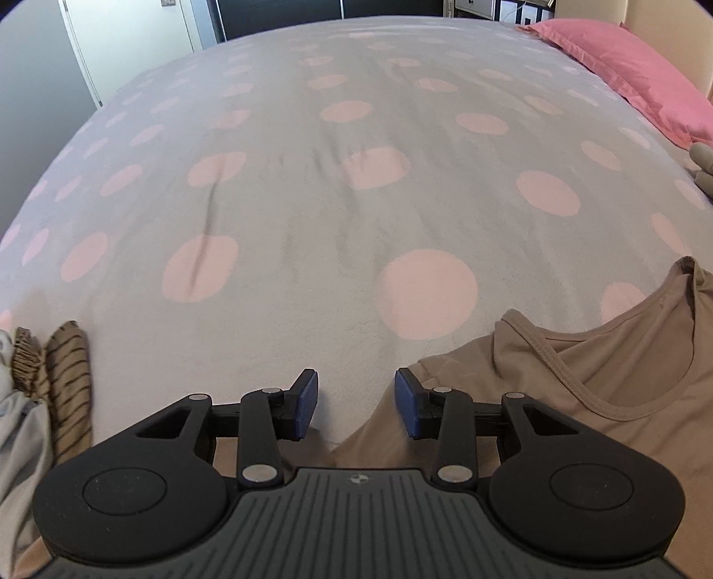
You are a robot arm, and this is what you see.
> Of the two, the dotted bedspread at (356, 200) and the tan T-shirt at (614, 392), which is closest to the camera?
The tan T-shirt is the nearer one.
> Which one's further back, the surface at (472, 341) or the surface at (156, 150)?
The surface at (156, 150), by depth.
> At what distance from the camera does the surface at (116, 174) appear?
14.3 inches.
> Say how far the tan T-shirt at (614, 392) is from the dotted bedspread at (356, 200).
Just about 9.8 inches.
